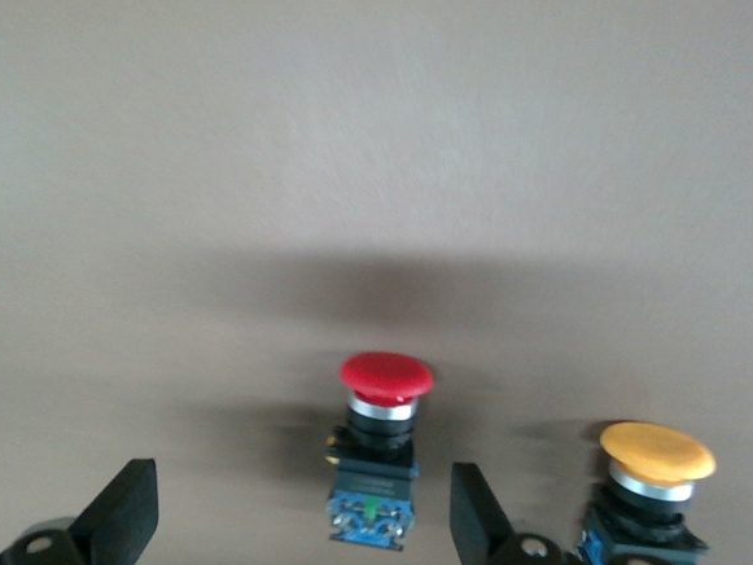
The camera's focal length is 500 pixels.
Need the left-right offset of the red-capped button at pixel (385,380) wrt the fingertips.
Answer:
Right by 29 mm
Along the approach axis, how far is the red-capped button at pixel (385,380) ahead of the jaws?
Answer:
About 39 mm
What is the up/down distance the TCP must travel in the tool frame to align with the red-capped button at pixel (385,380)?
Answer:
Up by 20 mm
